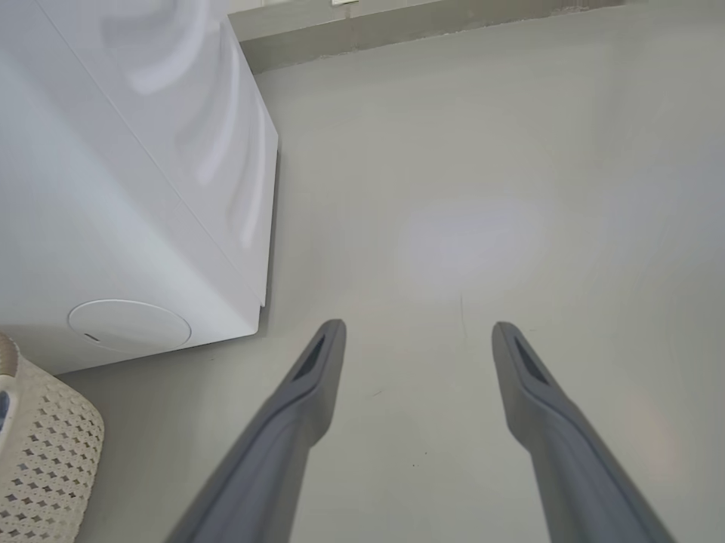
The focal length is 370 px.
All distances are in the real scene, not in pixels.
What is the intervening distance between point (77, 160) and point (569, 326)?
0.414 meters

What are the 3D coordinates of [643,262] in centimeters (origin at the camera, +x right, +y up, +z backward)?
(31.0, 0.9, -38.0)

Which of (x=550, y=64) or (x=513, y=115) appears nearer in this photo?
(x=513, y=115)

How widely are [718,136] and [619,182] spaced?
0.184 metres

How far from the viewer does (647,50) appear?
0.637 m

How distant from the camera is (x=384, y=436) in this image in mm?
340

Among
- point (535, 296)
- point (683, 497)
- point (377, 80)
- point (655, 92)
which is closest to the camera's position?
point (683, 497)

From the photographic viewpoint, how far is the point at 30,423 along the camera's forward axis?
0.323m

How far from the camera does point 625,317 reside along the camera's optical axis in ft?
1.144

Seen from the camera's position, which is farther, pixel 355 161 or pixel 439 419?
pixel 355 161

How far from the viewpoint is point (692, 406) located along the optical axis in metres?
0.287

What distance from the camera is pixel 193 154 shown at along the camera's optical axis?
0.358 m

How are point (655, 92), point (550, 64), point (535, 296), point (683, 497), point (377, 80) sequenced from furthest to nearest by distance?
point (377, 80)
point (550, 64)
point (655, 92)
point (535, 296)
point (683, 497)

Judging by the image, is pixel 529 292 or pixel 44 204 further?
pixel 529 292

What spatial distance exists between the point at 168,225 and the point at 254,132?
28.5 cm

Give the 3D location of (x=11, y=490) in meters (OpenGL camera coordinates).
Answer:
(-0.267, -0.167, -0.297)

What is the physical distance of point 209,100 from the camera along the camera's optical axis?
1.358ft

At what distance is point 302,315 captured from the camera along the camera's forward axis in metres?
0.444

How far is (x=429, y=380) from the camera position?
360 millimetres

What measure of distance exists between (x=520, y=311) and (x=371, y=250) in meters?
0.199

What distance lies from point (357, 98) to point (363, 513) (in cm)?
69.2

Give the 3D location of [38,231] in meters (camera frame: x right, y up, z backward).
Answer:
(-0.224, 0.028, -0.276)

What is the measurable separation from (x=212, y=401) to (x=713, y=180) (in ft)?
2.153
